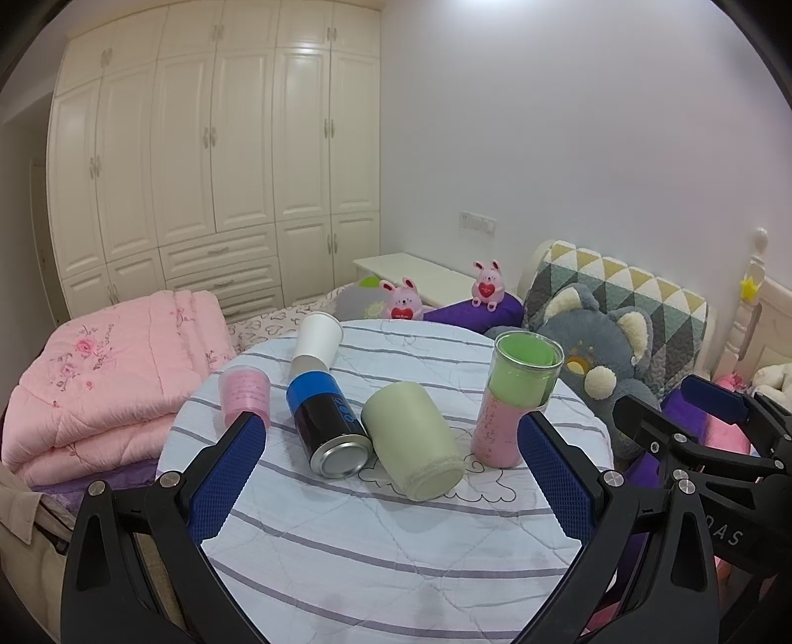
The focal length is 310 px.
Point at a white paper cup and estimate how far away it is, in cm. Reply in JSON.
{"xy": [317, 347], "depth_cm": 41.0}
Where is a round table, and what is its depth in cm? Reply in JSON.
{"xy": [397, 569], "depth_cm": 19.0}
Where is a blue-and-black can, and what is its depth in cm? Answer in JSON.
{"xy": [327, 426], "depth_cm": 27.1}
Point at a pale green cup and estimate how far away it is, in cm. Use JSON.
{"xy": [413, 440], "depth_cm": 25.3}
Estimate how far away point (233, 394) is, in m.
0.309
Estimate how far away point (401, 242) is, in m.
2.069
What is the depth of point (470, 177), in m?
1.400
